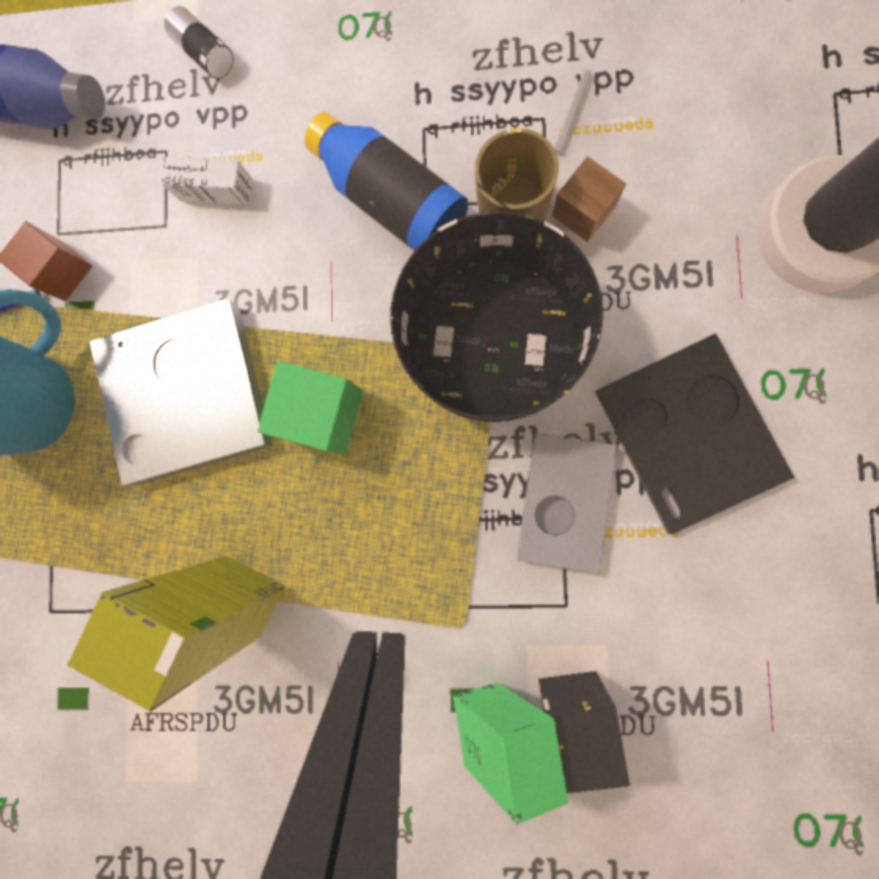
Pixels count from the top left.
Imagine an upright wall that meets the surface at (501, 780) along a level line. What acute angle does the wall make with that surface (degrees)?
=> 26
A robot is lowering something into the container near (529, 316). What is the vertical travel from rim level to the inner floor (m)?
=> 0.062
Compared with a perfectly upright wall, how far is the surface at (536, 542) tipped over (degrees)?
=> 89
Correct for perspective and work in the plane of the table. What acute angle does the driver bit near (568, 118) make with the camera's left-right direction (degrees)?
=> 69
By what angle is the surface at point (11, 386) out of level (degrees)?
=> 88
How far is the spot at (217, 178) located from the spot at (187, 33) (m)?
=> 0.120
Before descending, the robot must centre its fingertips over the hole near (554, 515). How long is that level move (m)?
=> 0.068
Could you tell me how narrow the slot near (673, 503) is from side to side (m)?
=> 0.008
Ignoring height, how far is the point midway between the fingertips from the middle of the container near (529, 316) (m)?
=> 0.138
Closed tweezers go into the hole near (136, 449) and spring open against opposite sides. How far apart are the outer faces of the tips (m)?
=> 0.023
